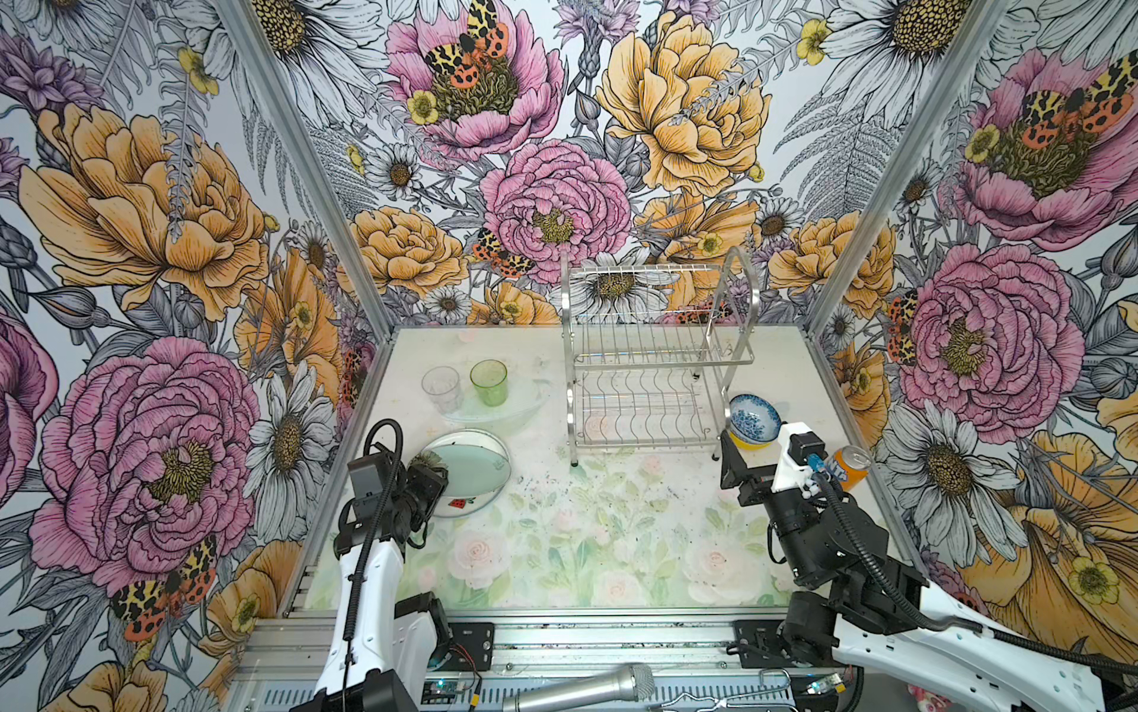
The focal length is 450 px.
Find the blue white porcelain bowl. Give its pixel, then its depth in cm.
(752, 418), 100.6 cm
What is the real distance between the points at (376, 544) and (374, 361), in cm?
77.8
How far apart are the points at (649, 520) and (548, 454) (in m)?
0.256
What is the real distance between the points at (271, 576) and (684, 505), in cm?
78.9
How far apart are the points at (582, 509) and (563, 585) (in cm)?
14.6
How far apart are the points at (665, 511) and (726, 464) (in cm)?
30.7
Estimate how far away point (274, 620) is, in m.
0.824
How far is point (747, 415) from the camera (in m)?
1.011
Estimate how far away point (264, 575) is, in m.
0.801
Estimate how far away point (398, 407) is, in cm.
107.7
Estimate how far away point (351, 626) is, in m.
0.464
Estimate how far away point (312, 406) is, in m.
0.944
